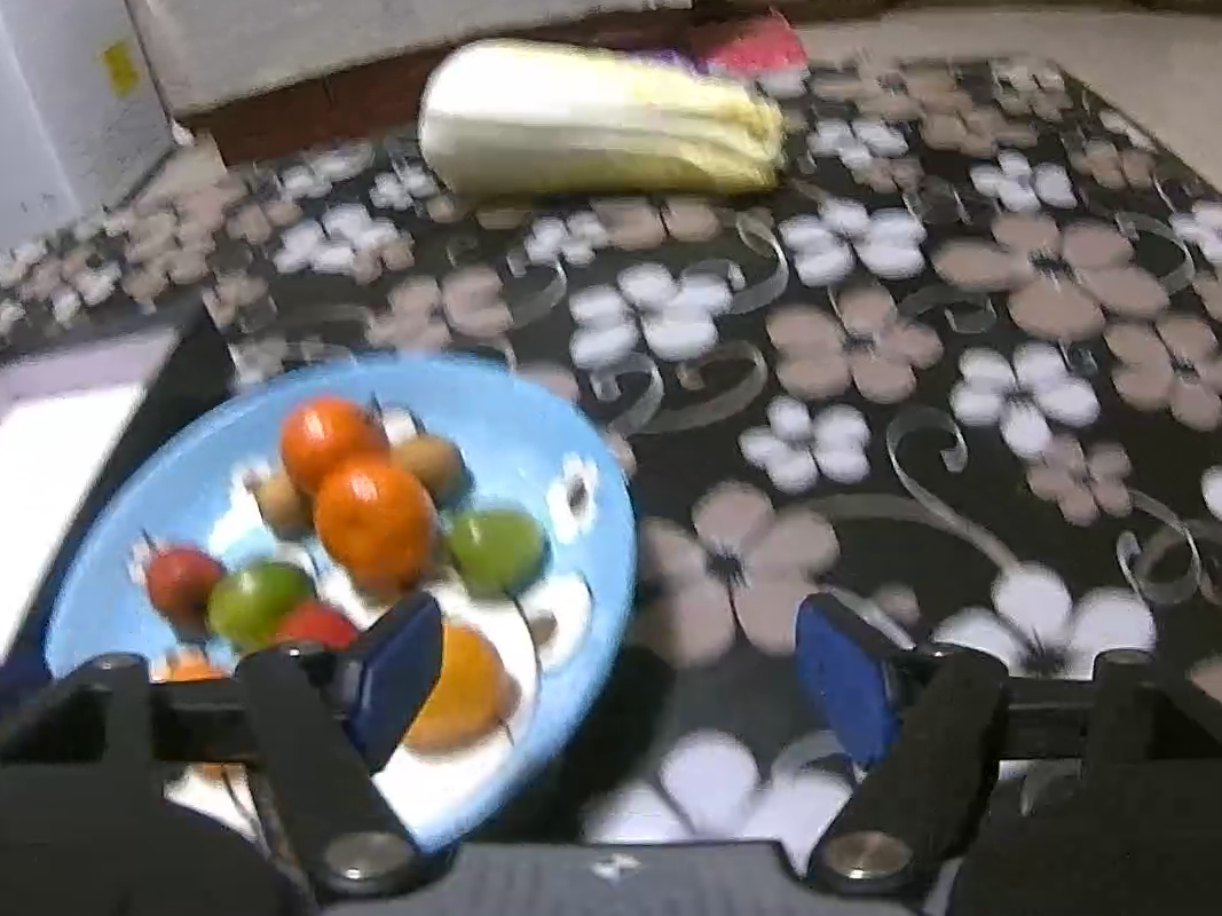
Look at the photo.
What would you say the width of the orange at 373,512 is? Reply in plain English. The physical width of the orange at 373,512 comes out to 4.3 cm.
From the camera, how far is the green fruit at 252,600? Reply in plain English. Measured from the camera, the green fruit at 252,600 is 24.6 cm away.
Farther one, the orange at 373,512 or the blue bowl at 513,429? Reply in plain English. Checking the orange at 373,512 against the blue bowl at 513,429, the farther from the camera turns out to be the blue bowl.
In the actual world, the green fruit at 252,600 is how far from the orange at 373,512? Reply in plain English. Measured point to point, the green fruit at 252,600 and the orange at 373,512 are 4.9 cm apart.
